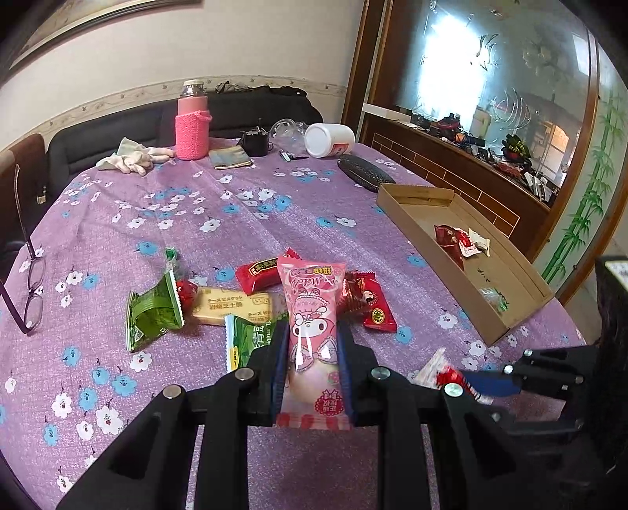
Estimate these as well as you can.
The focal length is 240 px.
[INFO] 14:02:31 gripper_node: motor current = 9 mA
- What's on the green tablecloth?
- The tablecloth is purple; it holds snacks, glasses and a box, among other things.
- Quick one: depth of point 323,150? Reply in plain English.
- By my estimate, point 323,150 is 0.516 meters from the camera.
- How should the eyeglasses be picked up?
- Gently, by the frame, not the lenses.
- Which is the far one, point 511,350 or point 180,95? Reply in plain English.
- Comparing how far point 511,350 and point 180,95 are from the camera, the farther is point 180,95.
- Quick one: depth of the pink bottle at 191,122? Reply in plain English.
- The camera sees the pink bottle at 191,122 at a depth of 0.398 meters.
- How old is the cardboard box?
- The photo can't tell me the box's age.
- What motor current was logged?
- 9 mA
